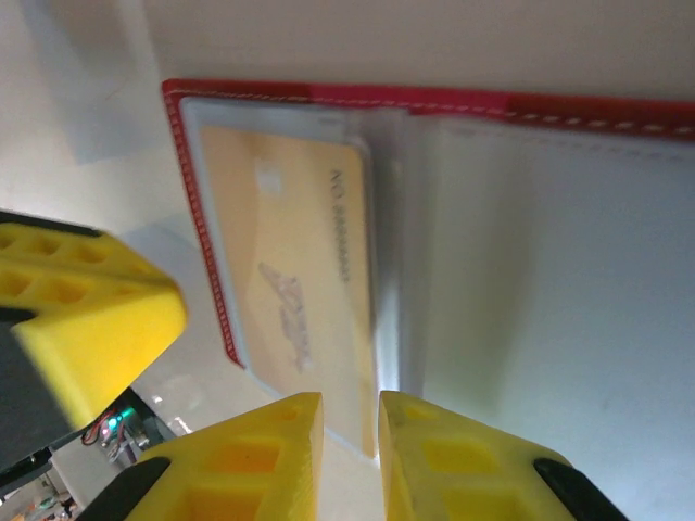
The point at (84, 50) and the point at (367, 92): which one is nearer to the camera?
point at (367, 92)

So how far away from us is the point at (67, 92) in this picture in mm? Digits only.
188

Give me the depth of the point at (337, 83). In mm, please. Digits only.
86

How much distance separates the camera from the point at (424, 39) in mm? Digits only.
70

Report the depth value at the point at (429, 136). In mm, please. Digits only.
77

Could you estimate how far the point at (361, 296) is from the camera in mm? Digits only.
92

